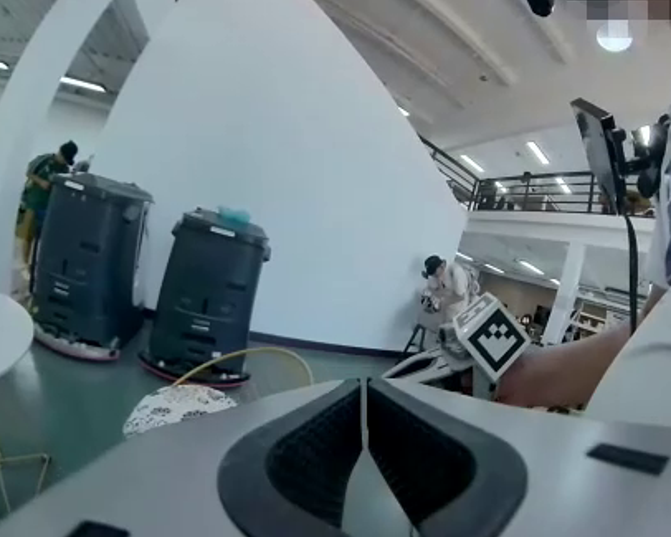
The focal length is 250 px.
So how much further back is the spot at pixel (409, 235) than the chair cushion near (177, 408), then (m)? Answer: 2.00 meters
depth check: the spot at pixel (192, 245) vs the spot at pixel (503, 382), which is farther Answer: the spot at pixel (192, 245)
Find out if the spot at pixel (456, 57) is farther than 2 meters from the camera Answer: yes
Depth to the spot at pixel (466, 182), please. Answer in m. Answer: 4.77 meters
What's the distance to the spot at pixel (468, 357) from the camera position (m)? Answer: 0.24 meters
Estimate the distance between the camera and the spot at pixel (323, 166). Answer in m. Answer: 2.21 meters
